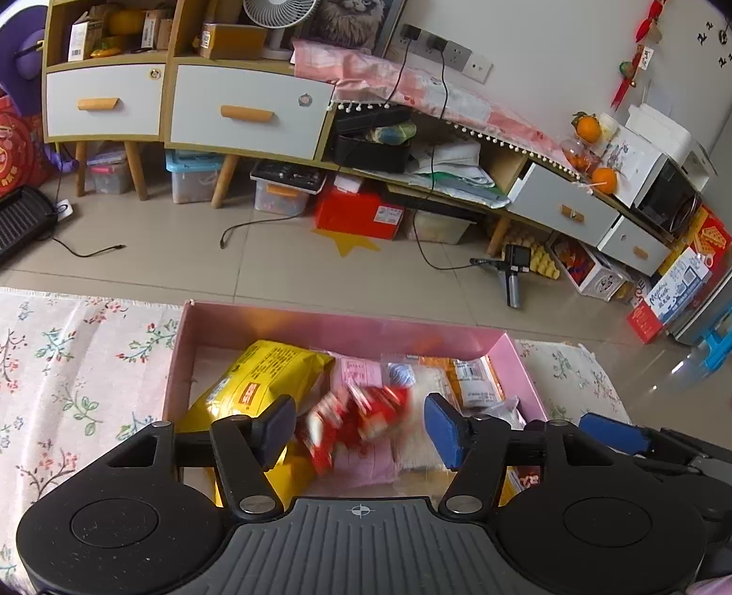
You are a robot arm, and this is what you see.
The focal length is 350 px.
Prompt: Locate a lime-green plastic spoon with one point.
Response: No lime-green plastic spoon in view, so I can't say.

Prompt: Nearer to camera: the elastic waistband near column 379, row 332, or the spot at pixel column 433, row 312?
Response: I can't see the elastic waistband here.

Prompt: What's the depth to the spot at pixel column 240, row 225, in cm?
Response: 85.5 centimeters.

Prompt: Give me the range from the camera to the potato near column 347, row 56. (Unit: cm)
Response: No potato in view, so I can't say.

Prompt: Compute the depth of the pink box near column 343, row 323 in camera coordinates. (Unit: cm)
Response: 23.7 centimeters.

